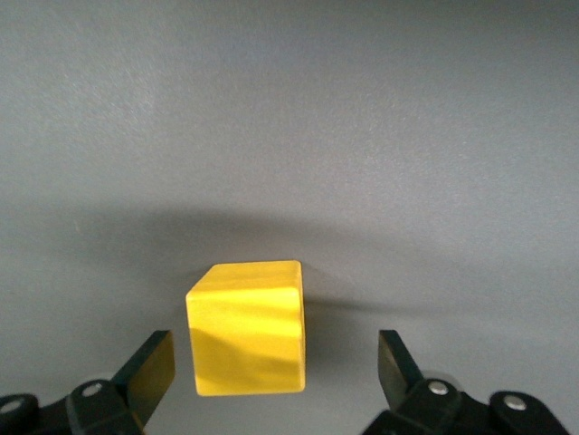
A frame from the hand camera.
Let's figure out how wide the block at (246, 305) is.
1.9 inches
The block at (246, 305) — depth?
5.8 inches
